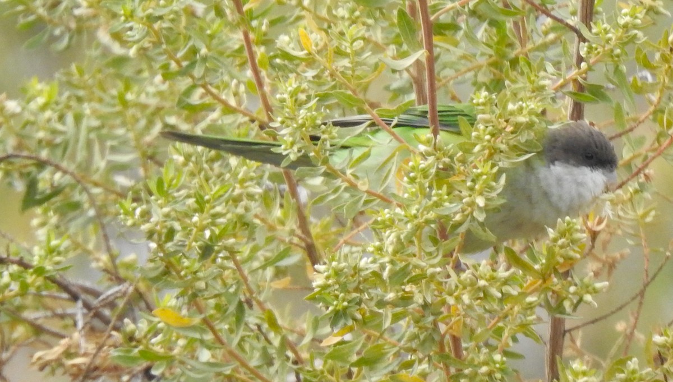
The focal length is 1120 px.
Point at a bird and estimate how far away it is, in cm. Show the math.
Location: (524, 184)
Edge pixels: (164, 130), (612, 184)
Size in pixels = sqrt((612 - 164)**2 + (184 - 130)**2) = 451 px
Actual size ~ 19.5 cm
Depth = focal length * actual size / size in pixels = 1120 * 19.5 / 451 = 48.4 cm
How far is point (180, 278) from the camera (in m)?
0.372
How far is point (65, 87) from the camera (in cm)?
50.2
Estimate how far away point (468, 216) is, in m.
0.352
